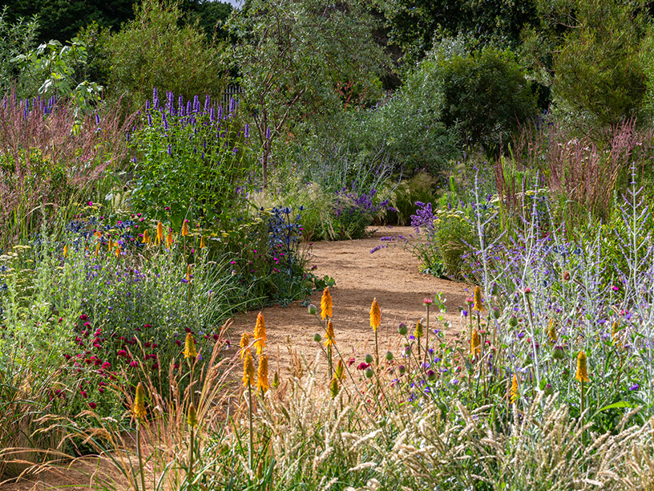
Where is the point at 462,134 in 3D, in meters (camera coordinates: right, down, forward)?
(2.92, -2.39, 15.88)

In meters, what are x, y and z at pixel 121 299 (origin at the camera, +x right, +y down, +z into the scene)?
(-1.14, 0.30, 4.01)

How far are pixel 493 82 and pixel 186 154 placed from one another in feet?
34.9

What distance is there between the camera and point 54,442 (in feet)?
10.1

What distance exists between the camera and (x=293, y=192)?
1094 centimetres

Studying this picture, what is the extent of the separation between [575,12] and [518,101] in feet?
6.87

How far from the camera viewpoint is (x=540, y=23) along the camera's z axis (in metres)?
20.3

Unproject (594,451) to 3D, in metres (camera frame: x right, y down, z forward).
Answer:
(0.85, 0.66, 2.38)

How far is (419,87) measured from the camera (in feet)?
49.8

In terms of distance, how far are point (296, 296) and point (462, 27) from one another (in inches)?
719

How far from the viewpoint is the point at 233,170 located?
21.6ft

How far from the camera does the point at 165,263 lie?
4741mm

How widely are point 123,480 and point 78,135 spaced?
198 inches

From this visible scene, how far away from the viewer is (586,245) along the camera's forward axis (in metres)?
4.40

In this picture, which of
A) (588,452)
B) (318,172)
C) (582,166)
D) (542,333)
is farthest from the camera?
(318,172)

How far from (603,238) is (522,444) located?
128 inches

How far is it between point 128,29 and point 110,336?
13.2 m

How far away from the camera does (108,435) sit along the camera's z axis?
245 centimetres

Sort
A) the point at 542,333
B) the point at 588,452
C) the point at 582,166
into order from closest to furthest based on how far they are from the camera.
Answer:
the point at 588,452
the point at 542,333
the point at 582,166

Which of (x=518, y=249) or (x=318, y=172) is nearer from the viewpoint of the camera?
(x=518, y=249)

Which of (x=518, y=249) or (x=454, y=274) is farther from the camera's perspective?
(x=454, y=274)

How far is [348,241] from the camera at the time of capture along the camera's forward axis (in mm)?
10502
